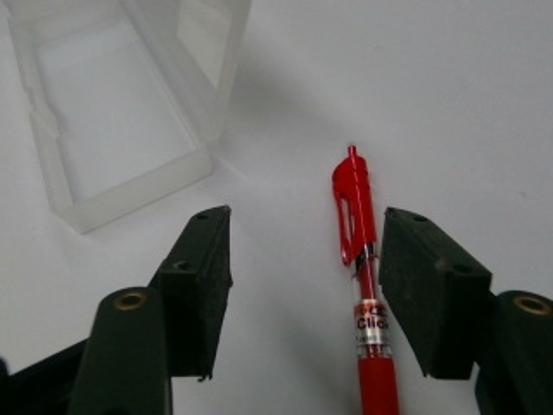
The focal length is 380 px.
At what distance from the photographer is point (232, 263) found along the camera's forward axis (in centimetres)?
15.8

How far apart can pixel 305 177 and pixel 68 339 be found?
0.121 metres

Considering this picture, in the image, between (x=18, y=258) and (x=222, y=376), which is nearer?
(x=222, y=376)

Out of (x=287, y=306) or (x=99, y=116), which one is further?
(x=99, y=116)

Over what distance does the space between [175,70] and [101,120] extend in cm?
5.2

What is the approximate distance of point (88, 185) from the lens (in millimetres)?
186

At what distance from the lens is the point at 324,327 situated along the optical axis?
14.0 centimetres

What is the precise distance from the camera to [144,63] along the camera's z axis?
0.778 feet

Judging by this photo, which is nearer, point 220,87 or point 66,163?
point 220,87

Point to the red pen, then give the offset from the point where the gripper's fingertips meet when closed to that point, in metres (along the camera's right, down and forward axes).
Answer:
(362, 286), offset (0.026, 0.023, 0.029)

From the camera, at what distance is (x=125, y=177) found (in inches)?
7.37

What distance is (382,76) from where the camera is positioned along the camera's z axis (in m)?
0.212

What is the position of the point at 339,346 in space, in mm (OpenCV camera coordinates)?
(23, 50, 136)

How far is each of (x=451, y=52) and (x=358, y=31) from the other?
5.7cm

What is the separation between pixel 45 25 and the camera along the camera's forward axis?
0.897 ft

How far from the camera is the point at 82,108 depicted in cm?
21.9

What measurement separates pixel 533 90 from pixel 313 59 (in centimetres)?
11.9

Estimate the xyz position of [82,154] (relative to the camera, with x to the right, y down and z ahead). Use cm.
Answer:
(-10.4, -2.8, 19.8)
